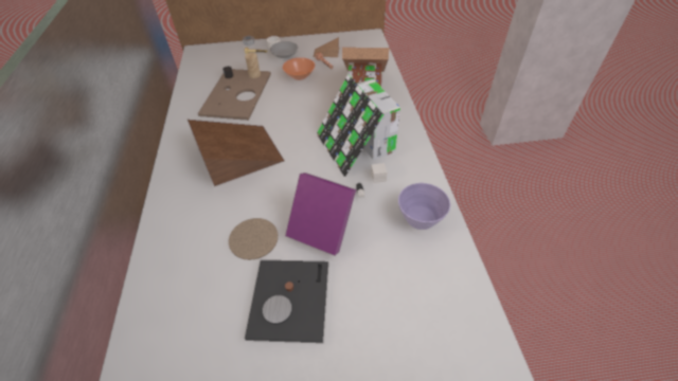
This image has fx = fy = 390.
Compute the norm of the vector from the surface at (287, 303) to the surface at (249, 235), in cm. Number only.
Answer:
16.8
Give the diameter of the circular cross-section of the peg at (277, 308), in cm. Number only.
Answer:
4.6
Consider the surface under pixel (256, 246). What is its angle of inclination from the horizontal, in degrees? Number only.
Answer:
0
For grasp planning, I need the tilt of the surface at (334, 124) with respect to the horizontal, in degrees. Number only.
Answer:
58
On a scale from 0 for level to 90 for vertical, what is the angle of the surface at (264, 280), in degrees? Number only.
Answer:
0
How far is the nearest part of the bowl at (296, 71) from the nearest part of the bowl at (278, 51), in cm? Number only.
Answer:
4.5
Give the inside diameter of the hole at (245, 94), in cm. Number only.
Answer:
5.3
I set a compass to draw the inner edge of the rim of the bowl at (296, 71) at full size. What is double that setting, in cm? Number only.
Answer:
8.7
